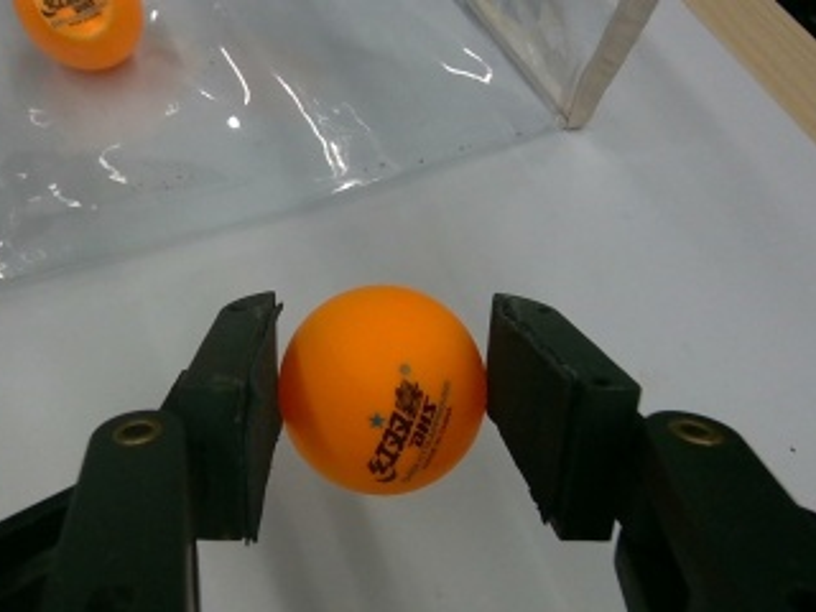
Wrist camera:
The orange ping-pong ball is at a depth of 3 inches.
The z-distance from the camera to the container is 8 inches.
